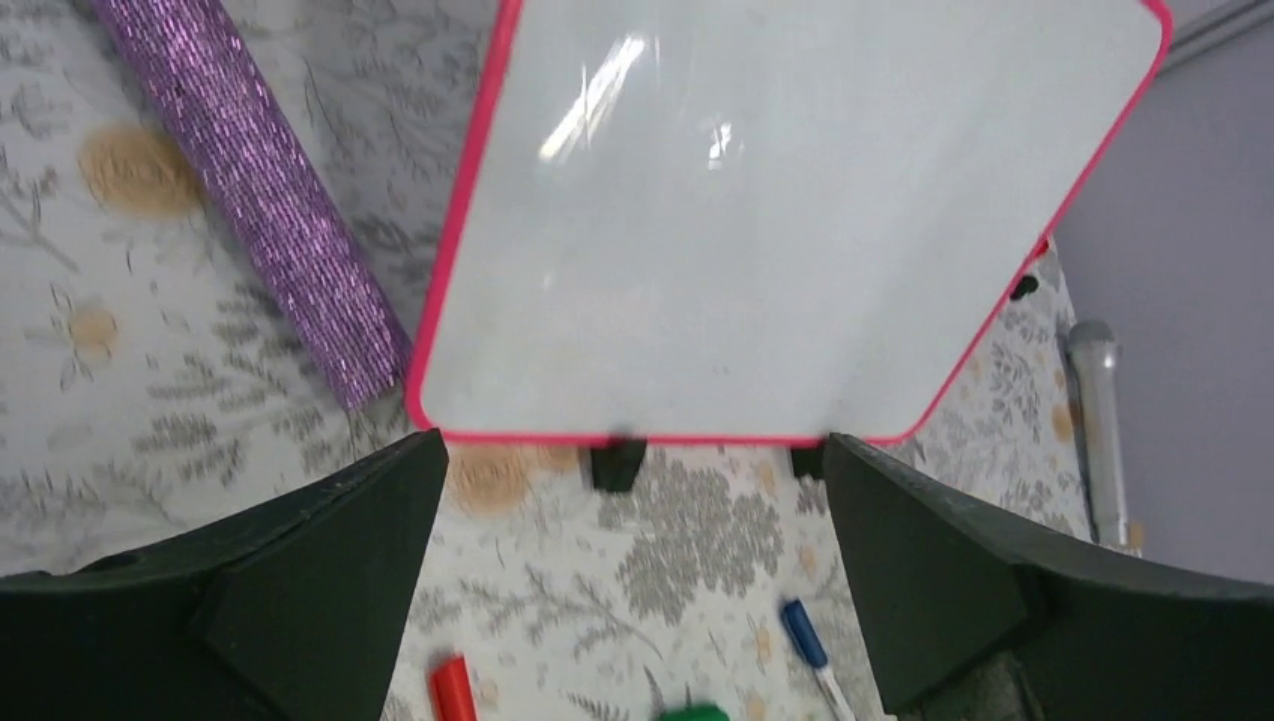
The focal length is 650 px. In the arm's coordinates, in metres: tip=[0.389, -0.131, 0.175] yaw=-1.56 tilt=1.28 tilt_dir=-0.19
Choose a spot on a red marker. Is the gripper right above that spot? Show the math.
Red marker: pixel (448, 679)
Spot straight below the gripper: (419, 518)
Offset right in the picture ~ 0.016 m
Offset up in the picture ~ -0.063 m
Picture right, in the arm's axes = (cos(yaw), sin(yaw)) = (cos(-1.56), sin(-1.56)) = (0.011, -1.000)
Picture up, in the arm's axes = (-sin(yaw), cos(yaw)) = (1.000, 0.011)
Move = offset right * picture right + offset up * picture up = 0.016 * (0.011, -1.000) + (-0.063) * (1.000, 0.011) = (-0.063, -0.017) m
New position = tip + move = (0.389, -0.131) + (-0.063, -0.017) = (0.326, -0.148) m
Distance to move = sqrt((-0.063)**2 + (-0.017)**2) = 0.065 m
Lined up (within 0.02 m)? 0.065 >= 0.02, so no
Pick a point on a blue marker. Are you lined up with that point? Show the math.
Blue marker: pixel (803, 634)
Spot straight below the gripper: (419, 518)
Offset right in the picture ~ 0.224 m
Offset up in the picture ~ -0.051 m
Picture right, in the arm's axes = (cos(yaw), sin(yaw)) = (cos(-1.56), sin(-1.56)) = (0.011, -1.000)
Picture up, in the arm's axes = (-sin(yaw), cos(yaw)) = (1.000, 0.011)
Move = offset right * picture right + offset up * picture up = 0.224 * (0.011, -1.000) + (-0.051) * (1.000, 0.011) = (-0.049, -0.225) m
New position = tip + move = (0.389, -0.131) + (-0.049, -0.225) = (0.340, -0.356) m
Distance to move = sqrt((-0.049)**2 + (-0.225)**2) = 0.230 m
Lined up (within 0.02 m)? 0.230 >= 0.02, so no
